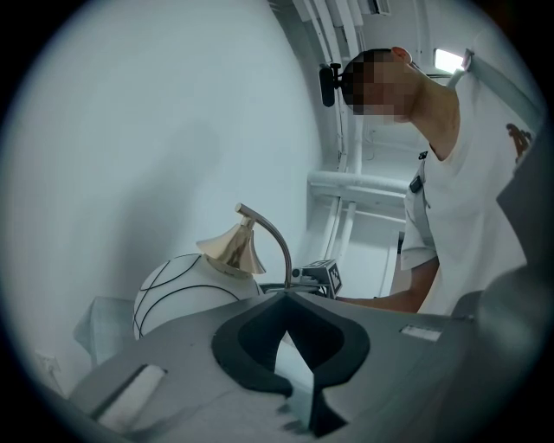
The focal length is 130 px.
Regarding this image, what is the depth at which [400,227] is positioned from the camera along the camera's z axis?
1195mm

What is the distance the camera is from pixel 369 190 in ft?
3.66

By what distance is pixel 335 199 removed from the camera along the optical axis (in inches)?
54.96

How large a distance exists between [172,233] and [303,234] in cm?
131.4

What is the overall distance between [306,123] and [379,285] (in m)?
1.80

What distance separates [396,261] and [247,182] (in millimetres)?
1619

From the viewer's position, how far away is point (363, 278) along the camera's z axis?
115.2cm

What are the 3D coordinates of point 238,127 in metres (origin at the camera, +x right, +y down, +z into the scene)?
(-0.191, -0.447, 0.525)

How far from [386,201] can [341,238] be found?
60.4cm

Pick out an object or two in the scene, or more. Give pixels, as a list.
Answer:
- globe [177,290]

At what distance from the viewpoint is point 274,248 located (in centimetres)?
103.0

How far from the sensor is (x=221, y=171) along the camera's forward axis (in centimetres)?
51.7

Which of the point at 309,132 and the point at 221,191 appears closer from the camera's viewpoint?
the point at 221,191

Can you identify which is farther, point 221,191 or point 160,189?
point 221,191

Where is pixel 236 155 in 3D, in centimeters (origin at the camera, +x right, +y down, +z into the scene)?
(-20.0, -31.8, 56.7)

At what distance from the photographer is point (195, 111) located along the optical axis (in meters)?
0.34

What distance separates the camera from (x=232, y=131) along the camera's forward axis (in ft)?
1.66

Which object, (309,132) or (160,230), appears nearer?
(160,230)
